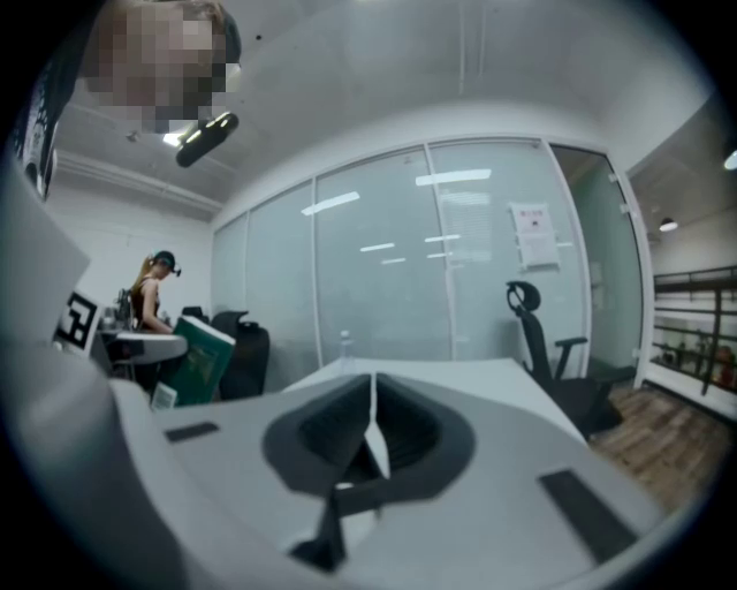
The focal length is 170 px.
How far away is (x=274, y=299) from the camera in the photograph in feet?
5.435

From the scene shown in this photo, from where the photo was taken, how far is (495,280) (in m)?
1.020

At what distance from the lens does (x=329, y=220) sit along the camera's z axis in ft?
4.798

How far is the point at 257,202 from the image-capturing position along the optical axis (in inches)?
72.37

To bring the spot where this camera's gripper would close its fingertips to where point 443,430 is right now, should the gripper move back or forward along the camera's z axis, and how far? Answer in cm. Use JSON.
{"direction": "back", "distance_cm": 5.4}

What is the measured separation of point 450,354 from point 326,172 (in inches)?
76.49

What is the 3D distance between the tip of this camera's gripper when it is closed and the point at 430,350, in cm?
118.2

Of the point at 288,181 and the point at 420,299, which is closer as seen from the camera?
the point at 420,299

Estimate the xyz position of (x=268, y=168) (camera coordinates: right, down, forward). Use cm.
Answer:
(-141.4, -166.5, 185.7)

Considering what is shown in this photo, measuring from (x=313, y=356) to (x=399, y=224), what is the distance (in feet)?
4.422

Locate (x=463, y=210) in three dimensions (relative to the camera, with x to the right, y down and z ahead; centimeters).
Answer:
(65.2, -58.2, 109.7)

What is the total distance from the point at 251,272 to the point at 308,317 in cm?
102.1

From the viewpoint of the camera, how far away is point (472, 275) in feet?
3.524

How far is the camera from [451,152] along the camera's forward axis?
111.9 cm

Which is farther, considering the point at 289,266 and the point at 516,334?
the point at 289,266

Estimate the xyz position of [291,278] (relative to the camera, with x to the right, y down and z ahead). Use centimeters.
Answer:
(-78.3, -12.4, 158.3)

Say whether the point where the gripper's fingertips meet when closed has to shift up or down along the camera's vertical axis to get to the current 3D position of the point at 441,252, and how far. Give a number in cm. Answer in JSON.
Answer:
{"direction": "up", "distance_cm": 32.0}

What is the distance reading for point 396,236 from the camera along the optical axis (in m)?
1.257

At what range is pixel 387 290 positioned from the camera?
1269 millimetres

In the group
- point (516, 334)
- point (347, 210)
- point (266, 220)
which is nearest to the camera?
point (516, 334)

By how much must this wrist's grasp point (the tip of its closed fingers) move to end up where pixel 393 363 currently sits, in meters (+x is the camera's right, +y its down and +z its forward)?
(0.121, 0.351, 0.811)

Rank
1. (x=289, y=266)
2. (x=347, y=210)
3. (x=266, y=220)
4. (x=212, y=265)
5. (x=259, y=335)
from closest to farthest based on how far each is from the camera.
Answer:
(x=259, y=335) → (x=347, y=210) → (x=289, y=266) → (x=266, y=220) → (x=212, y=265)

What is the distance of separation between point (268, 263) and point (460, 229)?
72.77 inches

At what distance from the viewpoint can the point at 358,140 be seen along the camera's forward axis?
1.419 m

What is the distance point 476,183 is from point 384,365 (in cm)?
141.6

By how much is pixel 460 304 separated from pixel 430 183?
3.077 feet

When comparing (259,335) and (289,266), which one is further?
(289,266)
